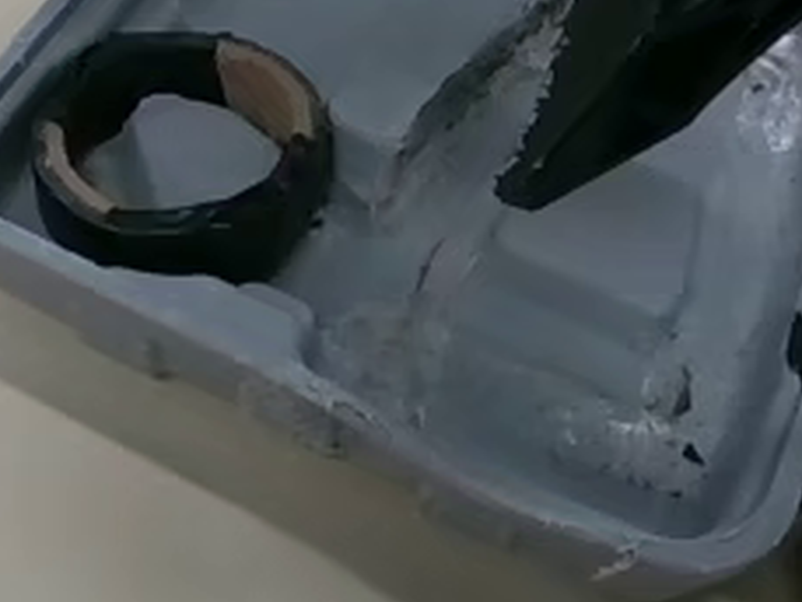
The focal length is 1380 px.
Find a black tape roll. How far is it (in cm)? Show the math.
Pixel: (239, 239)
Endpoints: (33, 134), (332, 172)
Apparent span = sqrt((332 - 33)**2 + (172 - 134)**2) = 301 px
Real span ~ 4.3 cm
Depth = focal length * real span / apparent span = 1380 * 4.3 / 301 = 19.7 cm
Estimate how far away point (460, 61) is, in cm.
21.3
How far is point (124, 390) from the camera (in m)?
0.203
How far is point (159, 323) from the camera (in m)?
0.176
